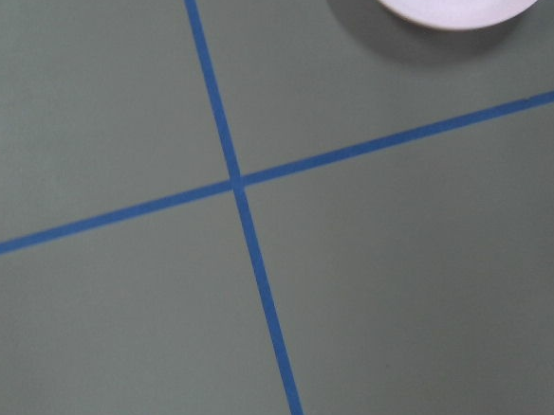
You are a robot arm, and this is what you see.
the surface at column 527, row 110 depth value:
15.3 in
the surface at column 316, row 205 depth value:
15.2 in
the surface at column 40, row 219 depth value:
15.4 in
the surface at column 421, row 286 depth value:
15.0 in
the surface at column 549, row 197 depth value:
15.1 in
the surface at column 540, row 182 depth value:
15.1 in
